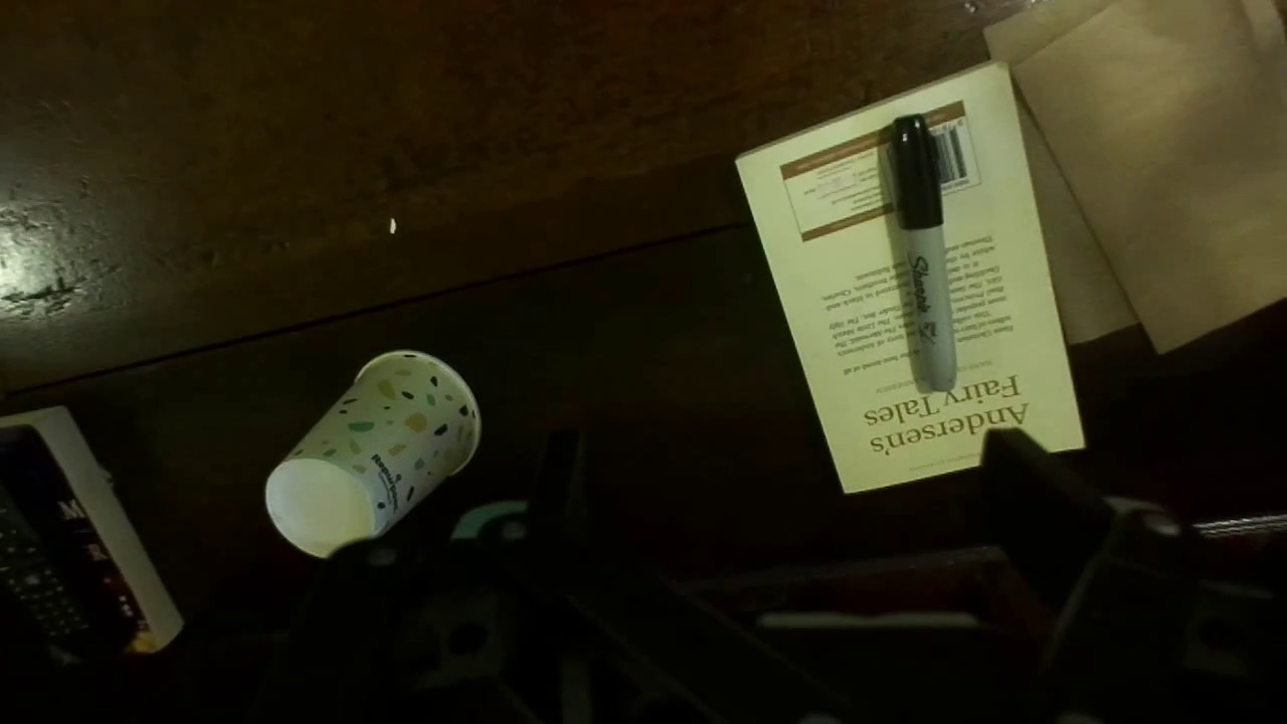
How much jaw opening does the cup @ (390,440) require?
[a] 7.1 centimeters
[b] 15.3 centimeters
[a] 7.1 centimeters
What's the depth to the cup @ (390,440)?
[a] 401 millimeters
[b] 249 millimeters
[a] 401 millimeters
